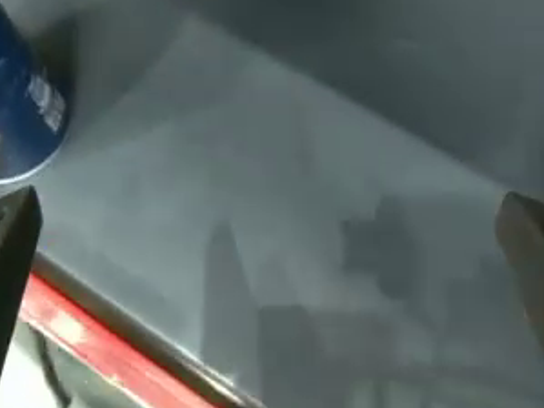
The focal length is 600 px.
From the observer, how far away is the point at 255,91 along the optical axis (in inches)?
11.82

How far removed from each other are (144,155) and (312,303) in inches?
4.20

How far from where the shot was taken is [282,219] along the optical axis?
0.277 m

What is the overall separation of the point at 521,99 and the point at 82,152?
21.7 cm

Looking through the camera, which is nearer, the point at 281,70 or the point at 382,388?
the point at 382,388

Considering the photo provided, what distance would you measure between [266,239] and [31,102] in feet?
0.388

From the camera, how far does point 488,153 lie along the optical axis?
0.292 metres

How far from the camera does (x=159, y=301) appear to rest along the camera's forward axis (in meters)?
0.261

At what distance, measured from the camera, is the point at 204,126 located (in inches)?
11.53

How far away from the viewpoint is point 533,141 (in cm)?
29.5

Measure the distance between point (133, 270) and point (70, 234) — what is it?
3.5cm

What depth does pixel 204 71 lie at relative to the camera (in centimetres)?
30.4

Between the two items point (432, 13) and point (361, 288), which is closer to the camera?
point (361, 288)

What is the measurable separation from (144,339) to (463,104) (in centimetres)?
18.9

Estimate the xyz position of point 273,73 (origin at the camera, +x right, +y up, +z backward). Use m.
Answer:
(0.000, 0.066, -0.304)

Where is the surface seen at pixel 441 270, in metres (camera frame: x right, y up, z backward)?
(0.075, -0.030, -0.270)

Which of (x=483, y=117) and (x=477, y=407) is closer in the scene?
(x=477, y=407)

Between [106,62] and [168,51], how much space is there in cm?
3.2

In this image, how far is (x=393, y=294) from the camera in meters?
0.266

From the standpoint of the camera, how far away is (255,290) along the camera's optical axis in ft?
0.868

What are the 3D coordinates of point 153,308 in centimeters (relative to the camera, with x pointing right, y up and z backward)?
(-5.3, -4.6, -26.0)
